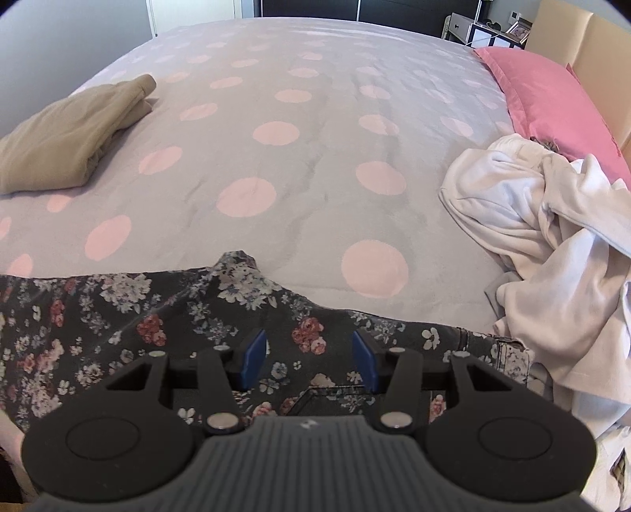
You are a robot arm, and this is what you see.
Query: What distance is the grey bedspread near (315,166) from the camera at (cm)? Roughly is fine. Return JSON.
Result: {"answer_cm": 38}
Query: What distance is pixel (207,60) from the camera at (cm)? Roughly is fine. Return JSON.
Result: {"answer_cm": 63}
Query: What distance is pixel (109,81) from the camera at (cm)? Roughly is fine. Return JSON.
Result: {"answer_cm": 63}
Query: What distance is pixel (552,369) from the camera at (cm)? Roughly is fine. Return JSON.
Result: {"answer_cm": 21}
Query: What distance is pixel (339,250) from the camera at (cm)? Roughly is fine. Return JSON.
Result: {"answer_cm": 31}
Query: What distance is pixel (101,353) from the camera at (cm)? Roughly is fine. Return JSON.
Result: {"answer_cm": 21}
